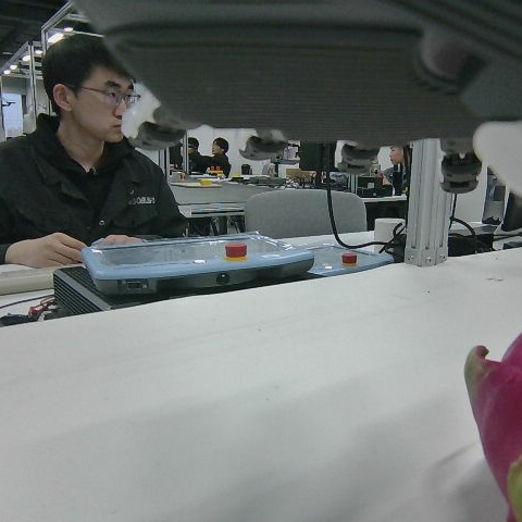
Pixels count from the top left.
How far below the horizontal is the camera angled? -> 13°
